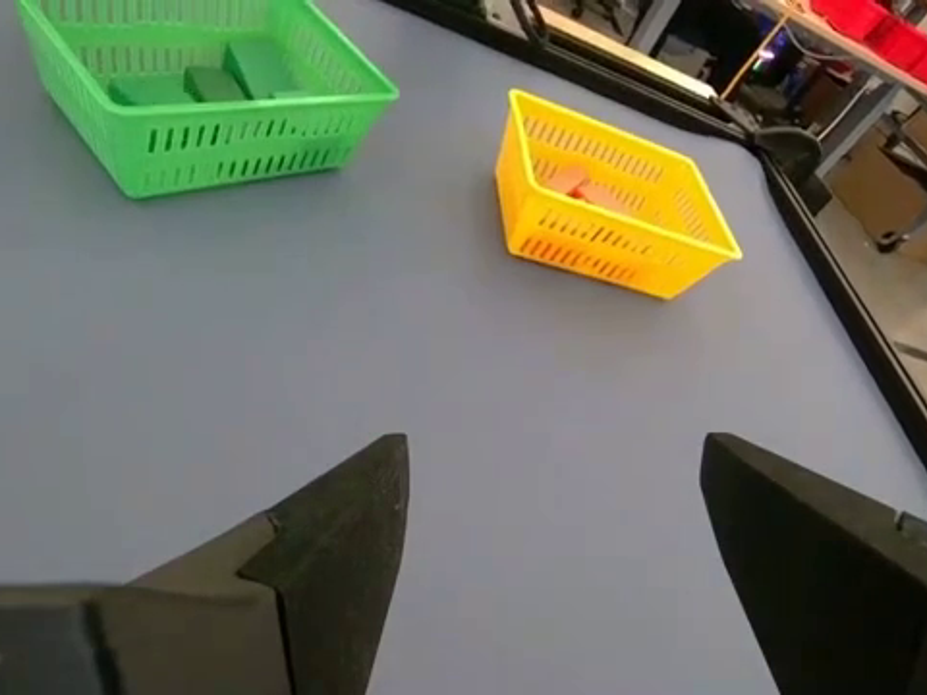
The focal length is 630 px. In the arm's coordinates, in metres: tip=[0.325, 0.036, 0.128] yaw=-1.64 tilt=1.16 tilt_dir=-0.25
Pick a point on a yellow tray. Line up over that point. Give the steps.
Yellow tray: at (617, 194)
Where the gripper would land: (367, 686)
Gap right in the image: about 0.133 m
Gap up in the image: about 0.339 m
Image right, in the arm's axes = (cos(yaw), sin(yaw)) = (cos(-1.64), sin(-1.64)) = (-0.069, -0.998)
Image up, in the arm's axes = (-sin(yaw), cos(yaw)) = (0.998, -0.069)
Move = gap right * image right + gap up * image up = 0.133 * (-0.069, -0.998) + 0.339 * (0.998, -0.069) = (0.329, -0.156) m
Target = tip + move = (0.325, 0.036) + (0.329, -0.156) = (0.654, -0.120) m
Length of the move = sqrt(0.329^2 + (-0.156)^2) = 0.364 m
Lined up before the move (within 0.02 m)? 0.364 >= 0.02, so no
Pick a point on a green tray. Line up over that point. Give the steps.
Green tray: at (205, 87)
Where the gripper would land: (367, 686)
Gap right in the image: about -0.137 m
Gap up in the image: about 0.283 m
Image right, in the arm's axes = (cos(yaw), sin(yaw)) = (cos(-1.64), sin(-1.64)) = (-0.069, -0.998)
Image up, in the arm's axes = (-sin(yaw), cos(yaw)) = (0.998, -0.069)
Move = gap right * image right + gap up * image up = -0.137 * (-0.069, -0.998) + 0.283 * (0.998, -0.069) = (0.292, 0.117) m
Target = tip + move = (0.325, 0.036) + (0.292, 0.117) = (0.617, 0.153) m
Length of the move = sqrt(0.292^2 + 0.117^2) = 0.315 m
Lined up before the move (within 0.02 m)? 0.315 >= 0.02, so no
